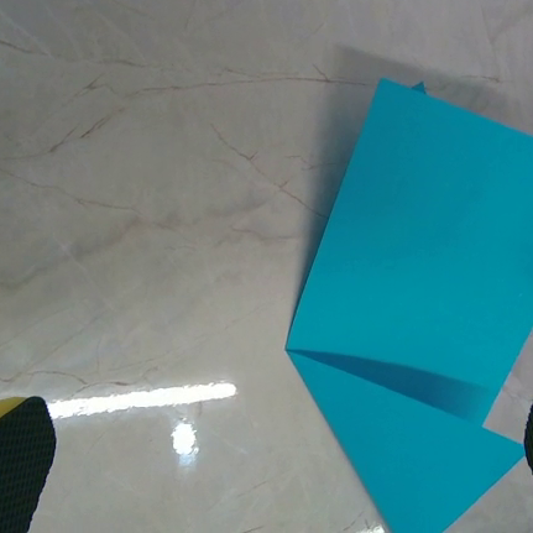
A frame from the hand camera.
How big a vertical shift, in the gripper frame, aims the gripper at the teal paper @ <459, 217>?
Up by 0.004 m
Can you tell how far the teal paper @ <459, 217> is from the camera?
About 0.170 m
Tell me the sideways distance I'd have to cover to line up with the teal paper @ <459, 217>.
Right by 0.061 m
